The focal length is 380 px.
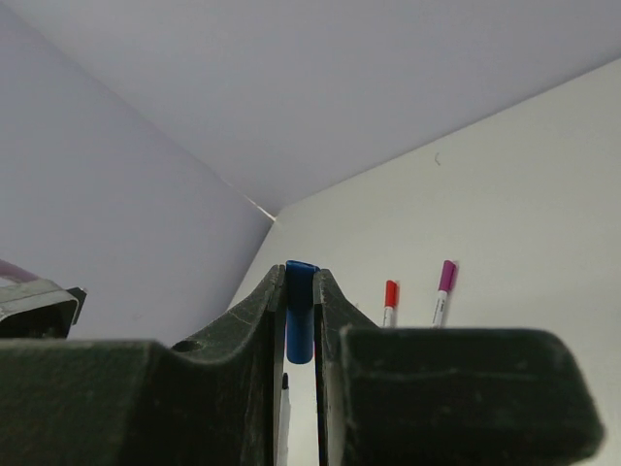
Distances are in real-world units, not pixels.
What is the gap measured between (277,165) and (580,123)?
576 mm

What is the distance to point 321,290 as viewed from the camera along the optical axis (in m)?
0.115

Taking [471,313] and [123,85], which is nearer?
[471,313]

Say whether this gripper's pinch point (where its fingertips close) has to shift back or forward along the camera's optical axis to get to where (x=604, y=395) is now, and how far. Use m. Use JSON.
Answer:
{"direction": "forward", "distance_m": 0.120}

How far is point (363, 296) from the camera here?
1.751ft

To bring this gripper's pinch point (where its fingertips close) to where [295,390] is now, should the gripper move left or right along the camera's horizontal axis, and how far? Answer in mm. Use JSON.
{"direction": "left", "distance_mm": 27}

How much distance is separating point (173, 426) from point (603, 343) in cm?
35.0

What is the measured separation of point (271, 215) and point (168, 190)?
27.3 centimetres

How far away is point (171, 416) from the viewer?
0.125 ft

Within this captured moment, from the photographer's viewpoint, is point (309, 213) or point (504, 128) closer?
point (504, 128)

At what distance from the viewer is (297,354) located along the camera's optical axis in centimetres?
15.5

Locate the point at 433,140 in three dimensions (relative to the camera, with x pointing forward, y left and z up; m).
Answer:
(0.661, -0.200, 0.156)

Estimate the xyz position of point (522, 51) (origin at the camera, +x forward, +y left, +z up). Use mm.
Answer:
(499, -271, 236)

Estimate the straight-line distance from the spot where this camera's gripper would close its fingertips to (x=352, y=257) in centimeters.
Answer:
46.9

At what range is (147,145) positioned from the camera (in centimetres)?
86.1

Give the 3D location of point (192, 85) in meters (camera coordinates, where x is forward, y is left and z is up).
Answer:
(0.749, 0.247, 0.285)

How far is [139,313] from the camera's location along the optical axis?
77.2 cm

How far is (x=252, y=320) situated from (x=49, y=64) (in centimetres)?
92.3

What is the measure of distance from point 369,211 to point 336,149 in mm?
166

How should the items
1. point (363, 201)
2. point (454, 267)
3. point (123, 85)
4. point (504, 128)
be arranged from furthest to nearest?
point (123, 85) → point (363, 201) → point (504, 128) → point (454, 267)

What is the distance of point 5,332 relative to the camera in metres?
0.180

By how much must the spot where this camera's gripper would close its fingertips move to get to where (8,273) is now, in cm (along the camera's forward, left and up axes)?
(7.4, 18.0, -0.9)

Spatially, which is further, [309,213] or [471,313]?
[309,213]

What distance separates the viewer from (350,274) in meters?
0.588

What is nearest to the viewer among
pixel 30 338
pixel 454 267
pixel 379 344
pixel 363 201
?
pixel 379 344

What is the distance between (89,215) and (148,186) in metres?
0.137

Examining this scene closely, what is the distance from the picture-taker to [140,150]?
2.775ft
